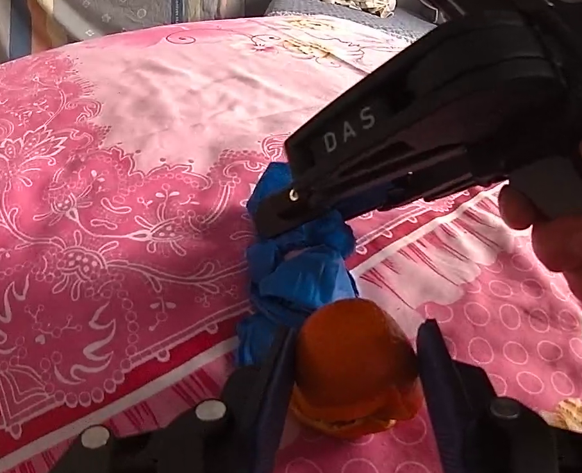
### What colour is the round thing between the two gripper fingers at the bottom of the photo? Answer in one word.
Orange

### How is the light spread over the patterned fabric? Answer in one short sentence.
It is uneven, with bright patches and darker shadows.

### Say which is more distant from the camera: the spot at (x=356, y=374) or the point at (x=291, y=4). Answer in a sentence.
Depth comparison of the spot at (x=356, y=374) and the point at (x=291, y=4): the farther is the point at (x=291, y=4).

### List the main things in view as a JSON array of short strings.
["pink patterned fabric", "crumpled blue material", "round object", "black gripper fingers", "black device marked DAS", "part of a hand"]

